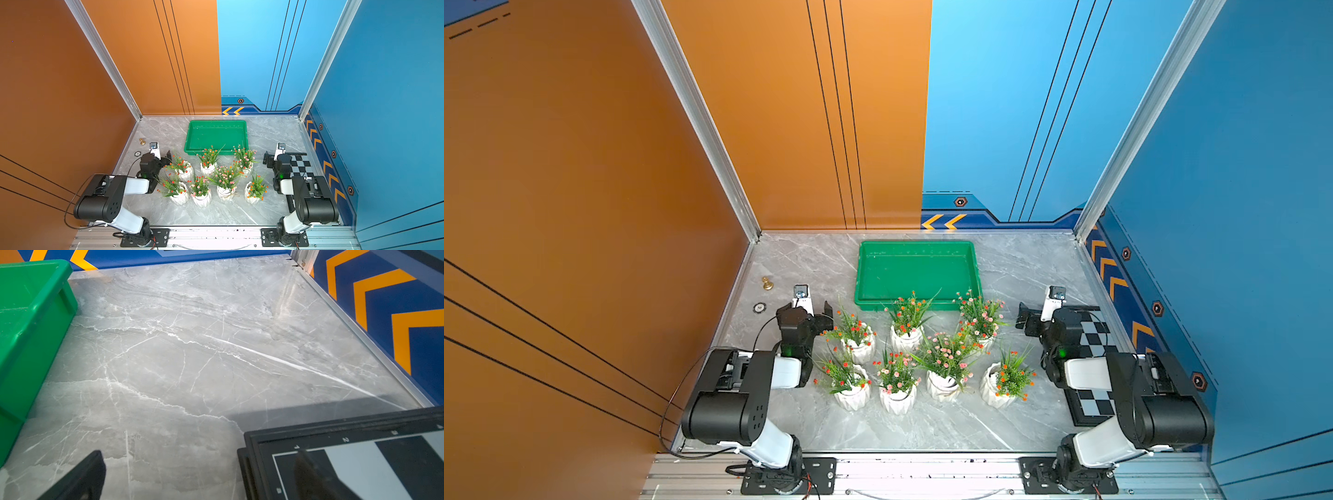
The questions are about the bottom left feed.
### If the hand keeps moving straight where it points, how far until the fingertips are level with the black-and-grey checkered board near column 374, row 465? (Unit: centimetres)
approx. 1.7 centimetres

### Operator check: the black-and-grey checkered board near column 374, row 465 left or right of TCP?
right

